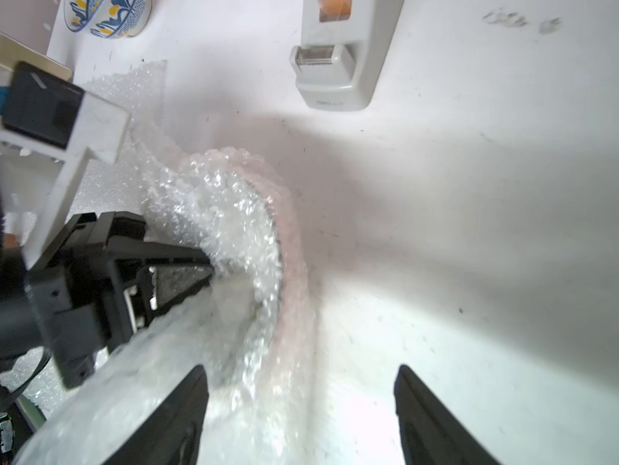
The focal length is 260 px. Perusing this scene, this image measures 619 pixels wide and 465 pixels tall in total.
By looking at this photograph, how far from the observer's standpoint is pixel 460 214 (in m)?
0.153

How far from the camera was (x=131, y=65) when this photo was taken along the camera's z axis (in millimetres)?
323

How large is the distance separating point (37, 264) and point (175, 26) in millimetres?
291

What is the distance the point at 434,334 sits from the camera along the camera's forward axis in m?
0.153

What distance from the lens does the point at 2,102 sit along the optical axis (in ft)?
0.370

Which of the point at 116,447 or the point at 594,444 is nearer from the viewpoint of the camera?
the point at 116,447

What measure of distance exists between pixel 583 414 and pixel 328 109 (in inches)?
8.28

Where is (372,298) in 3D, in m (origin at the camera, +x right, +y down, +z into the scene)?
(0.040, 0.040, 0.168)

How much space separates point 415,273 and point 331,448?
0.118 metres

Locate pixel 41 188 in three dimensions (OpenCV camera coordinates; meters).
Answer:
(-0.140, -0.021, 0.130)

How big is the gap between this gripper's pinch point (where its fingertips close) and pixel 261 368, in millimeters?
39

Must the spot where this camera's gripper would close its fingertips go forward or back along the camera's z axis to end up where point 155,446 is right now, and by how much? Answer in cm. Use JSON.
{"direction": "back", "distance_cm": 3.4}

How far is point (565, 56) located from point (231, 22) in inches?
10.25

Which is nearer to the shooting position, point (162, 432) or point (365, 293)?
point (162, 432)

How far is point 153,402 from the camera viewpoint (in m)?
0.111

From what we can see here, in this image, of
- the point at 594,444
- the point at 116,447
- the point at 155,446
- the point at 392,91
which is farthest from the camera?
the point at 392,91

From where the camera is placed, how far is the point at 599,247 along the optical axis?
128mm

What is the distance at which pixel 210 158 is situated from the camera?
142mm

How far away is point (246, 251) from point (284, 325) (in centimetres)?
4.2

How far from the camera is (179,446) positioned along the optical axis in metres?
0.076

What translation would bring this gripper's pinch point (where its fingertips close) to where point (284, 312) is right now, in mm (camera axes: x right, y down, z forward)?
(-10, -12, 37)

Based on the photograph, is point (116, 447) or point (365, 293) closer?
point (116, 447)

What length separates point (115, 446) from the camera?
101 millimetres

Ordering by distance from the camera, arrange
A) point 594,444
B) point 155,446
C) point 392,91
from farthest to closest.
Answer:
point 392,91
point 594,444
point 155,446

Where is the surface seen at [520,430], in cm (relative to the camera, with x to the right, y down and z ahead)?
(10.4, 9.1, 13.3)

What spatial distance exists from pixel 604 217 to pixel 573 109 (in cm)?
5.3

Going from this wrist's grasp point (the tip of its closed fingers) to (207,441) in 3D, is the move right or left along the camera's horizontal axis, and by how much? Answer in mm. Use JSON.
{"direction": "left", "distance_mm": 47}
